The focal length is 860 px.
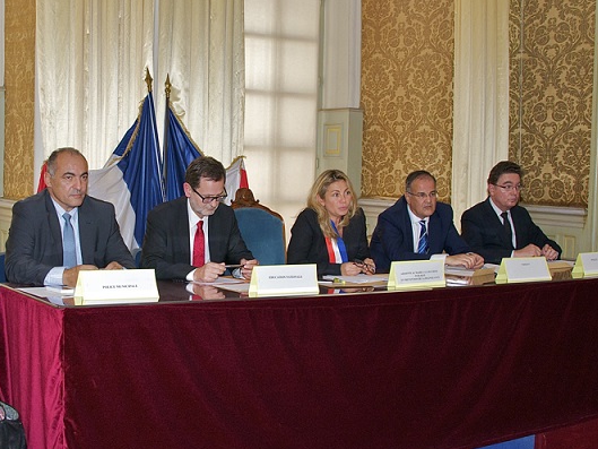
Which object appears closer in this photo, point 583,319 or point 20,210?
point 20,210

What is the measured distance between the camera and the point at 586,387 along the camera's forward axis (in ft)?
13.9

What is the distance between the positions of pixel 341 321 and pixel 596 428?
172cm

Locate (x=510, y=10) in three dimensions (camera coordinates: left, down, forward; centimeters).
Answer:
(-166, -170, 701)

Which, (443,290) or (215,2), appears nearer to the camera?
(443,290)

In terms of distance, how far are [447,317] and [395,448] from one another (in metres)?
0.58

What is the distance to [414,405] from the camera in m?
3.57

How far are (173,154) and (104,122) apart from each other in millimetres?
552

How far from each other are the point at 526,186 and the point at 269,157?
2170 mm

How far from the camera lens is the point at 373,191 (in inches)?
304

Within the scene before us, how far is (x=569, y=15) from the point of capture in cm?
678

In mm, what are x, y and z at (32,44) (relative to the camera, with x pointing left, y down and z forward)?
(1725, -1165, 5401)

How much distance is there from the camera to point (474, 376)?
3762 mm

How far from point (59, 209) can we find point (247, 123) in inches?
160

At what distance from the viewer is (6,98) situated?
598 cm

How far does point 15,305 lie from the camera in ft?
10.4

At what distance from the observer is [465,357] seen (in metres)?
3.75

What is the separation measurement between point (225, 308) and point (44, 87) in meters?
2.82

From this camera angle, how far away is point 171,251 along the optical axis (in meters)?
4.01

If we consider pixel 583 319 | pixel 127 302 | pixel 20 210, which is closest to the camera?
pixel 127 302

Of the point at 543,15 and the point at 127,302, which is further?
the point at 543,15

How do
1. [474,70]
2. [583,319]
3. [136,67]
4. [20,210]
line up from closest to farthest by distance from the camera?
1. [20,210]
2. [583,319]
3. [136,67]
4. [474,70]

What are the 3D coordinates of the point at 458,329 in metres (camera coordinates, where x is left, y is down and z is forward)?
(-0.66, 0.44, 3.71)
